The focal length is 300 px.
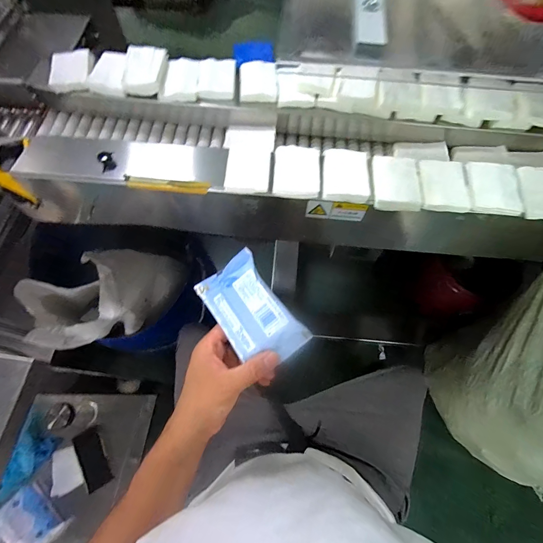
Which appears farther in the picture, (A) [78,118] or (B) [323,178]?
(A) [78,118]

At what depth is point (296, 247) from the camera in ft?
4.154

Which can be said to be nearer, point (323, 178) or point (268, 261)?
point (323, 178)

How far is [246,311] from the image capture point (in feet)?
1.171

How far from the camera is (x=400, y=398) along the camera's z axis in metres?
0.631

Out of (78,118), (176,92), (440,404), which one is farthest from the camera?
(440,404)

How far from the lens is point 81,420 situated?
34.92 inches

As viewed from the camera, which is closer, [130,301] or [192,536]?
[192,536]

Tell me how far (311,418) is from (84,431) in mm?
694

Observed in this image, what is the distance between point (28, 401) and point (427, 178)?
69.2 cm

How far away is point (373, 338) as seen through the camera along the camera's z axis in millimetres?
1340

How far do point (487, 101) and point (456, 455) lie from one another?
1.256m

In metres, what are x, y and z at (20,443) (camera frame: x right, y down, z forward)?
(-0.664, 0.453, 0.780)

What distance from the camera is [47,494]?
79.1 centimetres

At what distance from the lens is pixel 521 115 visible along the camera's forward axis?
0.553 metres

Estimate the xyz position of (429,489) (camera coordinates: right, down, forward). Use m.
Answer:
(0.640, 0.885, 1.201)

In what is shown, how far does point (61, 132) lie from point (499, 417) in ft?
4.210

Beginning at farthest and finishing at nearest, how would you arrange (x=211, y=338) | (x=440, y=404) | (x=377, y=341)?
1. (x=377, y=341)
2. (x=440, y=404)
3. (x=211, y=338)

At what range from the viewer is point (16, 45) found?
782mm

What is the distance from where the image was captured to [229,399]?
32.4 cm

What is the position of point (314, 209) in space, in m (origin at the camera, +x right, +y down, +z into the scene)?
(0.076, -0.111, 0.526)

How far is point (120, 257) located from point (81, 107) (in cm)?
35.7

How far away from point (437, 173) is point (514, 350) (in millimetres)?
476
